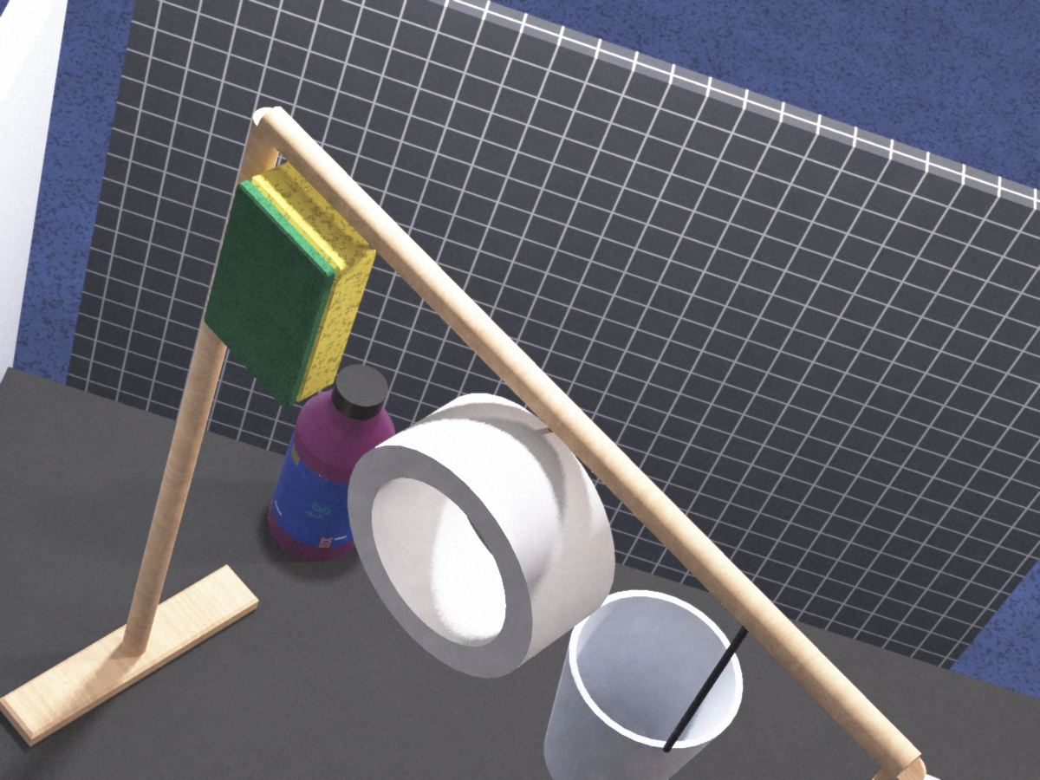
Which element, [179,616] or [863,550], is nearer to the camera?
[179,616]

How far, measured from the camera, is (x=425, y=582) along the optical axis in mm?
898

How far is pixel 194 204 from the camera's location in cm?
158.5

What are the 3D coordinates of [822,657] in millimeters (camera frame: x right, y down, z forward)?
(112, 99, 794)

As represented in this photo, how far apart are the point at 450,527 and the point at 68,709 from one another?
0.363m

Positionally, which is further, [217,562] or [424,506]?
[217,562]

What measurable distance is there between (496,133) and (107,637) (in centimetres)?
46.8

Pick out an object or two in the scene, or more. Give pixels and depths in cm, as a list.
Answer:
- bottle (328, 464): 122.5 cm
- cup (639, 690): 96.9 cm

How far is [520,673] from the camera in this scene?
4.223 ft

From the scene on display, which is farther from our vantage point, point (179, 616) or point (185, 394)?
point (179, 616)

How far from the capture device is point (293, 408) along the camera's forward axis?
1.737 metres

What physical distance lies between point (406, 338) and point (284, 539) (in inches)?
15.22

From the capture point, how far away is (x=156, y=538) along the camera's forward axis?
112.1 cm

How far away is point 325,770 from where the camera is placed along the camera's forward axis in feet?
3.974

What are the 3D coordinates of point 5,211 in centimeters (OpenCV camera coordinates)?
(-27.1, -9.4, 113.6)

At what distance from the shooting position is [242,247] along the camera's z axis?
90.4 centimetres

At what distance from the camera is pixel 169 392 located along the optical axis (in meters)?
1.750

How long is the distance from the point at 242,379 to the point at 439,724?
1.780 feet
